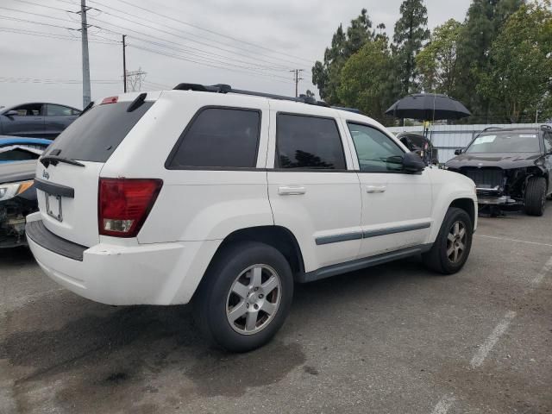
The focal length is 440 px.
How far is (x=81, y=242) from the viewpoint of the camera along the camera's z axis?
2.75 meters

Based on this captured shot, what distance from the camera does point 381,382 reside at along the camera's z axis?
2730mm

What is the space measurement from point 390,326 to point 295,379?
1.15 m

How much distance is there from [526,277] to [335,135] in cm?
297

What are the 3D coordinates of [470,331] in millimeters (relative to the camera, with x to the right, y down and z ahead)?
(1537, 985, 3475)

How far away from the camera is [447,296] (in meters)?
4.29

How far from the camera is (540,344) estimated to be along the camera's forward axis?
327 cm

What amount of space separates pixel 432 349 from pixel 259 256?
1434 mm

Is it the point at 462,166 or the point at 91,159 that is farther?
the point at 462,166

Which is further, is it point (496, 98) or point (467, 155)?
point (496, 98)

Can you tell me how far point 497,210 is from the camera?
9.05 metres

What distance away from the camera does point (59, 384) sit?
2684 millimetres

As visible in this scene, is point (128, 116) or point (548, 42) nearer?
point (128, 116)

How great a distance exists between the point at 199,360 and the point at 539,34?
34.8m

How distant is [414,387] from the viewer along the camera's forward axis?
2674 millimetres

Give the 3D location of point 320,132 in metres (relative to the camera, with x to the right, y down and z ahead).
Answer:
(0.36, -0.61, 3.58)

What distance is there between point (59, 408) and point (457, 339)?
2737 mm

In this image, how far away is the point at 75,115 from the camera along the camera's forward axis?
39.8 feet

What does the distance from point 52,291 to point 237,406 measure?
2734mm

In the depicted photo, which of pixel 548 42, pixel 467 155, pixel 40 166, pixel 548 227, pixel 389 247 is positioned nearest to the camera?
pixel 40 166

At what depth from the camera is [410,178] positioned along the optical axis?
13.9 feet

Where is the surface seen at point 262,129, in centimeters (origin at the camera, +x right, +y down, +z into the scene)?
(-10, -56, 317)

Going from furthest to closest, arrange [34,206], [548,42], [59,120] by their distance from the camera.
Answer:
[548,42], [59,120], [34,206]
